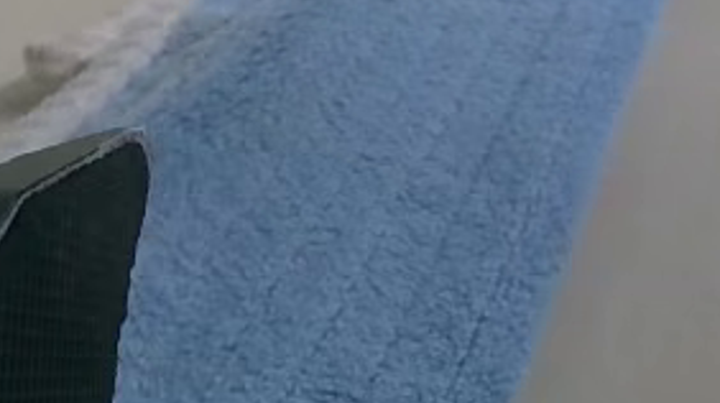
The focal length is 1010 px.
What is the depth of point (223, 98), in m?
0.21
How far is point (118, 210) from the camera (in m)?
0.10
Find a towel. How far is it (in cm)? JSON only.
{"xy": [376, 95], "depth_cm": 21.3}
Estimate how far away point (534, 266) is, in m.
0.19
